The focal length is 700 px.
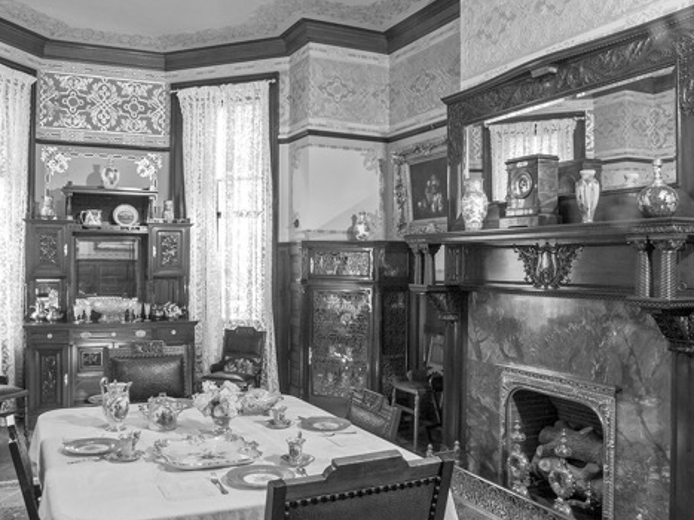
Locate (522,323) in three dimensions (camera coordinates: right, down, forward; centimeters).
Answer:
(121, 44, 494)

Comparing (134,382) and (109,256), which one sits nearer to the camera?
(134,382)

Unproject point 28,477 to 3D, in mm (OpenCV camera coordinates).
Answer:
(-1337, 914, 2824)

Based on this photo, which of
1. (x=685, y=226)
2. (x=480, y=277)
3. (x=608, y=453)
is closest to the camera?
(x=685, y=226)

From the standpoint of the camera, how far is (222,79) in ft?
26.6

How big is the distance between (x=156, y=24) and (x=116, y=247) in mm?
2459

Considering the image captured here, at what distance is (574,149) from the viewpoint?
4575 millimetres

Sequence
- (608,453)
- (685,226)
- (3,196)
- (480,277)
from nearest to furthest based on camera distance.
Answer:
(685,226) → (608,453) → (480,277) → (3,196)

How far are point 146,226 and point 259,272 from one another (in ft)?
4.45

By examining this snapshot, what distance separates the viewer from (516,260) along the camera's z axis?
16.3ft

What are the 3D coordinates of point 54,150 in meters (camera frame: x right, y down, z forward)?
(-3.29, -1.22, 7.71)

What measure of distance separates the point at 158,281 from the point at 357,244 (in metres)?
2.40

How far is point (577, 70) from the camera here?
453cm

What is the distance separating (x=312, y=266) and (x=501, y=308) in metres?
2.71

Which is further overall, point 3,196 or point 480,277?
point 3,196

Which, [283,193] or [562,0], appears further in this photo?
[283,193]

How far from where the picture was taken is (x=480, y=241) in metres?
5.01

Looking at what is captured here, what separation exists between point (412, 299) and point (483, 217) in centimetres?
237

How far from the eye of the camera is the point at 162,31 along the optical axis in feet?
24.8

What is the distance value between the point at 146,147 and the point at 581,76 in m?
5.26

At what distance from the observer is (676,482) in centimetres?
380

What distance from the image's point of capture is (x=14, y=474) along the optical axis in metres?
5.30

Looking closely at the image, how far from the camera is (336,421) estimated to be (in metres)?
3.73
